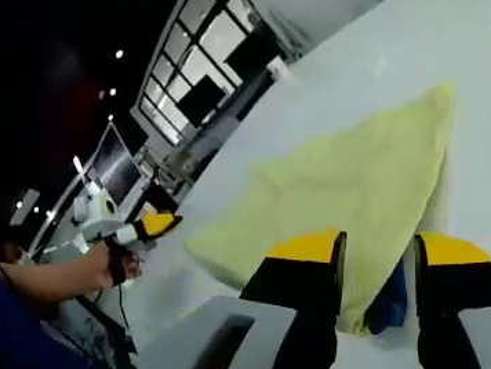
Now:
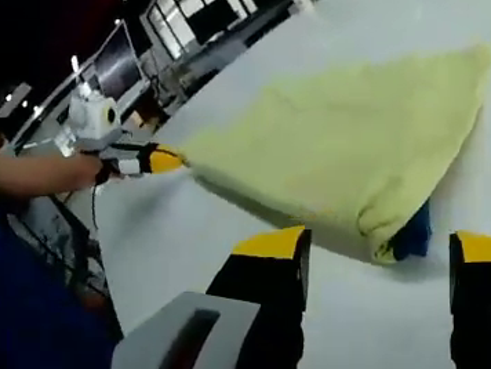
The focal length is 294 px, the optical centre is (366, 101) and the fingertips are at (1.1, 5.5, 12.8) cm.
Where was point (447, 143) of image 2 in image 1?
[412, 206]
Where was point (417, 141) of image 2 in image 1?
[384, 210]
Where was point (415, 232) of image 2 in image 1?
[392, 301]
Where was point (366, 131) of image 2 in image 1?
[341, 206]
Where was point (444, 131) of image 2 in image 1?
[409, 194]
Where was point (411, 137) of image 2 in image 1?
[380, 206]
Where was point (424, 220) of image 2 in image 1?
[400, 286]
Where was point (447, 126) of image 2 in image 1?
[411, 188]
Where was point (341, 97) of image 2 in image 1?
[319, 171]
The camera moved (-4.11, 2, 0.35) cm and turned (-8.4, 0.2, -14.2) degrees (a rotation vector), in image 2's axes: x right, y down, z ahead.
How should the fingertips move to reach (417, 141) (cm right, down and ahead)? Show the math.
Match in image 1: (384, 210)
Lens distortion: small
Without the rotation = (384, 210) rotated by (8.4, -0.2, 14.2) degrees = (361, 164)
Shift in x = 361 - 417 = -56 px
Pixels from centre = 361 - 366 = -5 px
Depth = (focal length * move right - pixels from centre * move ahead) / shift = (294 * (-4.11) - (-5) * 0.35) / (-56) = (-1208.34 - (-1.75)) / (-56) = -1206.59 / (-56) = 21.5 cm
Right of the camera = (x - centre x) * depth / focal length = (417 - 366) * 21.5 / 294 = 3.7 cm
Down from the camera = (y - centre y) * depth / focal length = (141 - 101) * 21.5 / 294 = 2.9 cm
From the fingertips = (right, down, depth) - fingertips = (3.7, 2.9, 21.5) - (1.1, 5.5, 12.8) = (2.6, -2.6, 8.7) cm
Between the fingers? no
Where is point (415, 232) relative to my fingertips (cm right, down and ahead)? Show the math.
Match in image 1: (392, 301)
Lens distortion: too large to triangulate
Depth ≈ 13.8 cm
Right of the camera ≈ 2.5 cm
Down from the camera ≈ 6.7 cm
From the fingertips = (right, down, depth) - fingertips = (2.5, 6.7, 13.8) - (1.1, 5.5, 12.8) = (1.4, 1.2, 1.0) cm
Between the fingers? maybe
